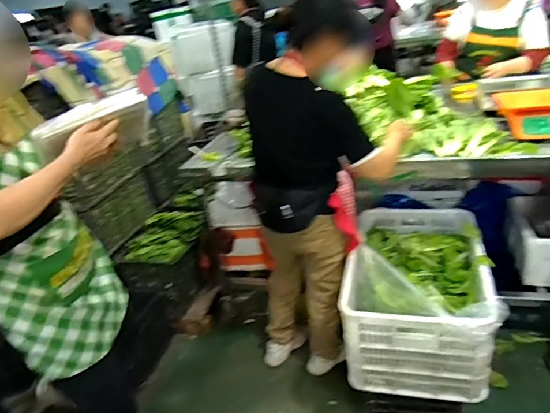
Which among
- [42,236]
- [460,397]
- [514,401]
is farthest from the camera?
[514,401]

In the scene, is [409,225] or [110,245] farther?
[110,245]

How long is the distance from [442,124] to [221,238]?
1069 millimetres

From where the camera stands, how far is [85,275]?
123.3cm

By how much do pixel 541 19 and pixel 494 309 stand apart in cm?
165.3

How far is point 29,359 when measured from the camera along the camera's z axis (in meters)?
1.165

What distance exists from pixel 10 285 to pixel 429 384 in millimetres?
1177

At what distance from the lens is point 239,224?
187.5cm

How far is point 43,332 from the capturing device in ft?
3.769

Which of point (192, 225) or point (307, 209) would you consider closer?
point (307, 209)

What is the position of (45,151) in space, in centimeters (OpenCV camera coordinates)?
(-50.6, -12.3, 94.5)

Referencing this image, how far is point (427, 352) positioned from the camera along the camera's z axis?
1161 millimetres

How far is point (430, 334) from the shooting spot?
112.9cm

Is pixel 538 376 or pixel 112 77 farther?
pixel 112 77

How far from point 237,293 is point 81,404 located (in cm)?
83.7

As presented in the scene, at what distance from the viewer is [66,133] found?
963 mm

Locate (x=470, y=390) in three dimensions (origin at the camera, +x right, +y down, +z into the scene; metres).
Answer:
(0.569, 0.534, 1.191)

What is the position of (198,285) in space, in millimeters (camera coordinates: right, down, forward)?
(-377, 388, 2086)

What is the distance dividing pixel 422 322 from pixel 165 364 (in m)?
1.123

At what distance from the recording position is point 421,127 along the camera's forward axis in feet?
5.411

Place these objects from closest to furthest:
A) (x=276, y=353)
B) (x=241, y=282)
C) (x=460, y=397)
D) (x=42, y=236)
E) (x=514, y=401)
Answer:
(x=42, y=236) < (x=460, y=397) < (x=514, y=401) < (x=276, y=353) < (x=241, y=282)

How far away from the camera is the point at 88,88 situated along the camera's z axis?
183.9 centimetres

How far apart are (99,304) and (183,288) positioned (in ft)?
2.600
